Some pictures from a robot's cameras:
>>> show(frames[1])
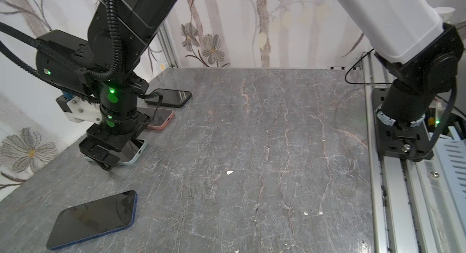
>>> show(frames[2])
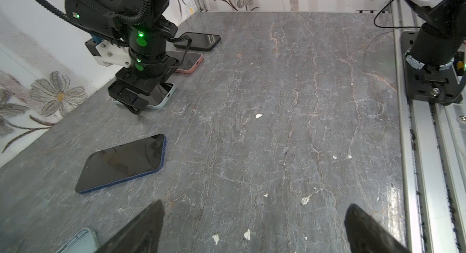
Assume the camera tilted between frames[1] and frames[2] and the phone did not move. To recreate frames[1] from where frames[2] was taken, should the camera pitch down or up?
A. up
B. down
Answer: A. up
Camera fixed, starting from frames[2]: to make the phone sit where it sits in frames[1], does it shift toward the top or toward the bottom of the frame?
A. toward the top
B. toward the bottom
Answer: B. toward the bottom
